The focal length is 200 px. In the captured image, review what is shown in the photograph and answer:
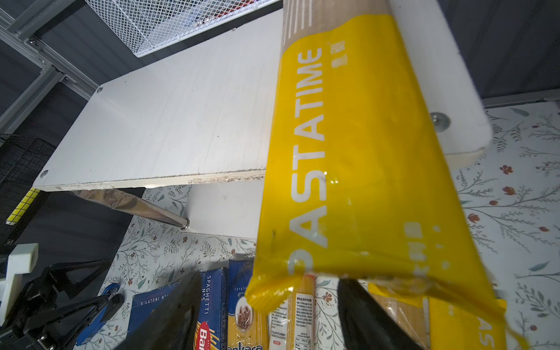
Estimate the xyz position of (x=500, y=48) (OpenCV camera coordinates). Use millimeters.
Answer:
(423, -208, 358)

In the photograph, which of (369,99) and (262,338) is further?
(262,338)

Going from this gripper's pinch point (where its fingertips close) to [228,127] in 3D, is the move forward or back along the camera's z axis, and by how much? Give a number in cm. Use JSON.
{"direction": "forward", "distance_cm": 7.6}

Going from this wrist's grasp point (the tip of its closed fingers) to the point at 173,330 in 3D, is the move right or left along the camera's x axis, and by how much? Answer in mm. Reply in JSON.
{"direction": "left", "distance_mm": 32}

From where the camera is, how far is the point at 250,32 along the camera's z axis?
23.1 centimetres

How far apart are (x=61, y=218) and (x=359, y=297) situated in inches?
33.08

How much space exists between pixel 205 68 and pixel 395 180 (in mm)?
237

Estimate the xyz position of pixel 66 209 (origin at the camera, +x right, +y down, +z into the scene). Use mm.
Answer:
(-621, 112, 597)

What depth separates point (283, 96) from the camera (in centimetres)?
12.2

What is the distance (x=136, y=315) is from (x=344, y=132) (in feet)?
1.927

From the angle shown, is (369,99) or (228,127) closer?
(369,99)

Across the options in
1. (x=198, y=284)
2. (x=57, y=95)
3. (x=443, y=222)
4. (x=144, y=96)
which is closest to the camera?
(x=443, y=222)

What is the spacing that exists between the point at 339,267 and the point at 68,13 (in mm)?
726

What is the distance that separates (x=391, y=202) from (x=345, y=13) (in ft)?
0.413

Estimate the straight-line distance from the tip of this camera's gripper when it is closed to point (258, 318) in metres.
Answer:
0.374

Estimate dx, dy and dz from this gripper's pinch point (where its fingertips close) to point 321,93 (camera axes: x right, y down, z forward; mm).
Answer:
(30, -90, 13)

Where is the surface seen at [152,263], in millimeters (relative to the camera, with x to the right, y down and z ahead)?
(-347, 260, 583)

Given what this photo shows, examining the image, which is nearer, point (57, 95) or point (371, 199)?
point (371, 199)

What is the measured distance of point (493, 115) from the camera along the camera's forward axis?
0.405 m

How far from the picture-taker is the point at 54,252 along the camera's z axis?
22.52 inches

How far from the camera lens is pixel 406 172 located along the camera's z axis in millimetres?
77

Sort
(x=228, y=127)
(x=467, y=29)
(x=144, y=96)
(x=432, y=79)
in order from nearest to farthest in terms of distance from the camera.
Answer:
(x=432, y=79)
(x=228, y=127)
(x=144, y=96)
(x=467, y=29)

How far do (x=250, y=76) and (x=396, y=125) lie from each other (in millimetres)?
144

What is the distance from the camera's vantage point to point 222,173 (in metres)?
0.150

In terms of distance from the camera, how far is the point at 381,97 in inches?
3.70

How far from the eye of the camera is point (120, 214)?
2.400 ft

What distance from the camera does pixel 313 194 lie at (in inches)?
3.26
